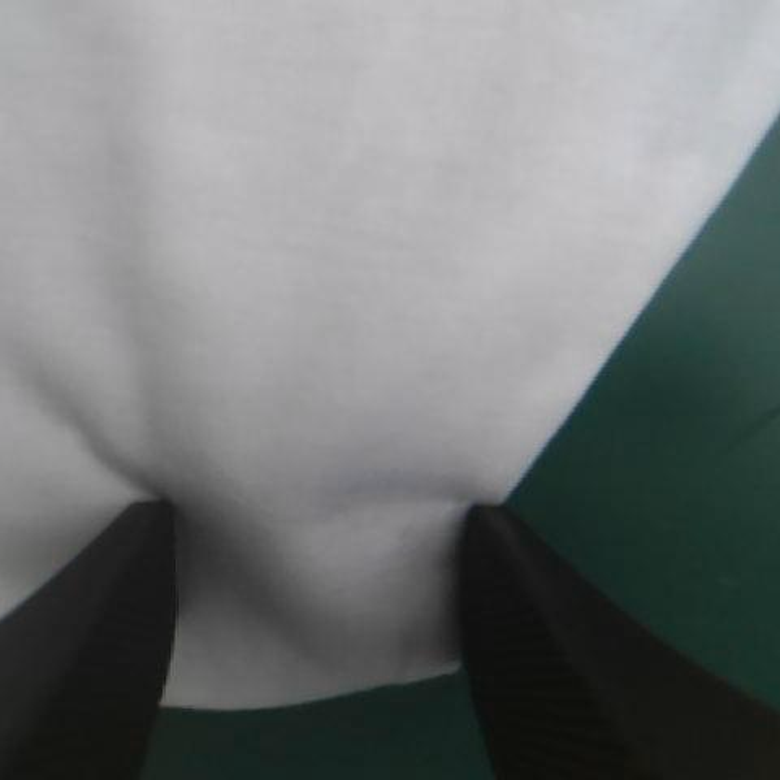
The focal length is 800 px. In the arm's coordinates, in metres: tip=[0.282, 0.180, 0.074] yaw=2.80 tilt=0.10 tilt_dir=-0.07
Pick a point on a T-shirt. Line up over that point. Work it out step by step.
T-shirt: at (281, 244)
Spot straight below the gripper: (319, 563)
Offset right in the picture: about -0.005 m
Offset up in the picture: about 0.051 m
Picture right, in the arm's axes = (cos(yaw), sin(yaw)) = (cos(2.80), sin(2.80)) = (-0.942, 0.335)
Picture up, in the arm's axes = (-sin(yaw), cos(yaw)) = (-0.335, -0.942)
Move = offset right * picture right + offset up * picture up = -0.005 * (-0.942, 0.335) + 0.051 * (-0.335, -0.942) = (-0.012, -0.050) m
New position = tip + move = (0.282, 0.180) + (-0.012, -0.050) = (0.270, 0.130) m
Length of the move = sqrt((-0.012)^2 + (-0.050)^2) = 0.051 m
Lined up already (within 0.02 m)? 0.051 >= 0.02, so no
